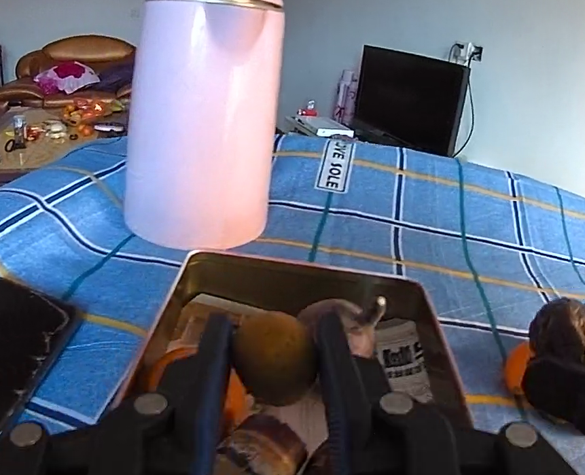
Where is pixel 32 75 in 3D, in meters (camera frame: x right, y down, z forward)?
(-2.227, -1.375, 2.862)

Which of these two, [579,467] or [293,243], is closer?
[579,467]

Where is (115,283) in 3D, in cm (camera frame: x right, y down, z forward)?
(-12.7, 3.4, 27.9)

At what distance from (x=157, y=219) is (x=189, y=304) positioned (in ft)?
0.335

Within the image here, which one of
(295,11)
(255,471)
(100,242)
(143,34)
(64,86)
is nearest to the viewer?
(255,471)

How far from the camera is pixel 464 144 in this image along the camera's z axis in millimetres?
1764

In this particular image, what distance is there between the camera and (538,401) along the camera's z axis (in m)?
0.106

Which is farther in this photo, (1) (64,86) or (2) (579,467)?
(1) (64,86)

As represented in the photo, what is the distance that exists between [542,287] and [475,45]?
164.5 centimetres

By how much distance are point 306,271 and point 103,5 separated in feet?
13.688

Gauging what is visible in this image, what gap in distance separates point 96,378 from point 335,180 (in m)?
0.341

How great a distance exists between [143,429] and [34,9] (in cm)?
435.1

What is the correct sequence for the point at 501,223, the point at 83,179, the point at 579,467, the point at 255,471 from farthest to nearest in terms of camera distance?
the point at 501,223
the point at 83,179
the point at 579,467
the point at 255,471

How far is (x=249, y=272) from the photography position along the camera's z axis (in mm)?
261

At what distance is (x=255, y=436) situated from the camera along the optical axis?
152 millimetres

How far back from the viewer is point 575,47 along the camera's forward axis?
116.3cm

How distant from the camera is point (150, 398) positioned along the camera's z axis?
0.256 feet

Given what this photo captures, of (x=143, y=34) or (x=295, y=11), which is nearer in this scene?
(x=143, y=34)

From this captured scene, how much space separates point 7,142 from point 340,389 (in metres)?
1.765

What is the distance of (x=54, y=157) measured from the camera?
53.48 inches

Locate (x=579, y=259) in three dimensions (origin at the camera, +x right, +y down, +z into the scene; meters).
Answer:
(0.355, 0.031, 0.425)

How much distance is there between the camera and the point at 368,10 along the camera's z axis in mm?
2283

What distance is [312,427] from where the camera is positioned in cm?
19.9
